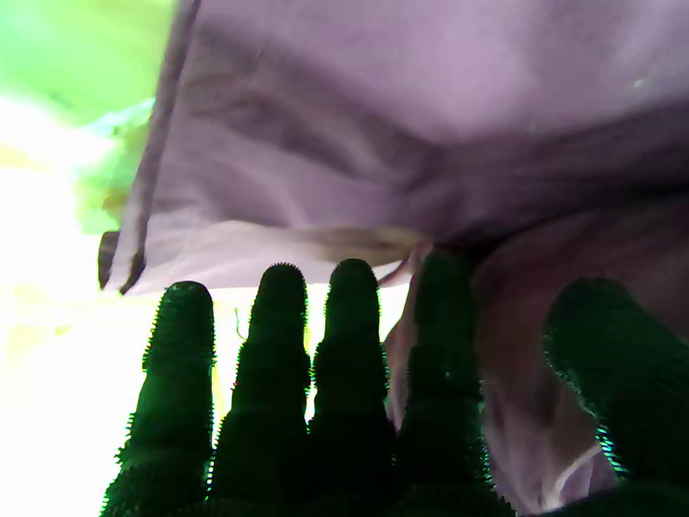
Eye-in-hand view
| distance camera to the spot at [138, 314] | 40.0 cm |
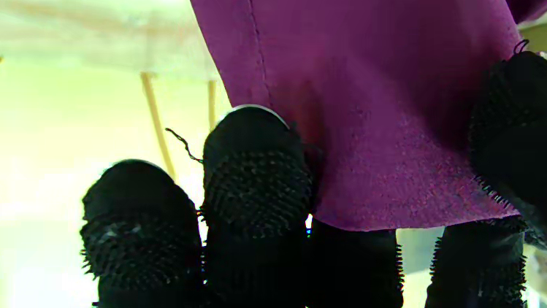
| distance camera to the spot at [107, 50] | 48.2 cm |
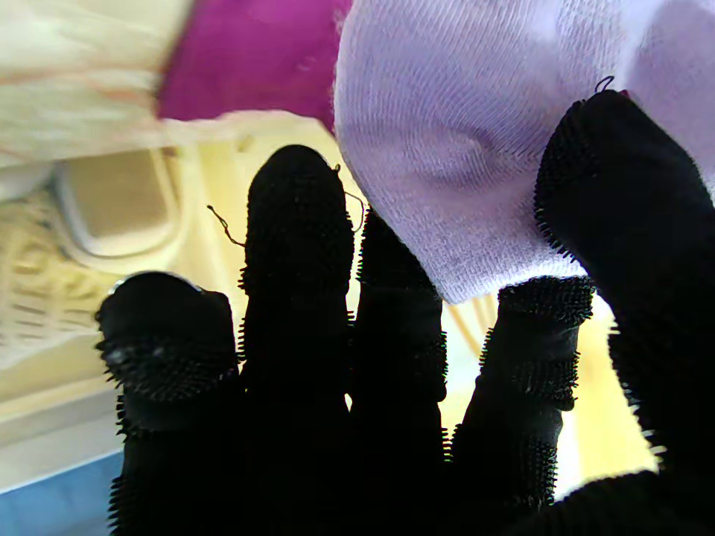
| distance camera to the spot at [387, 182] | 8.8 cm |
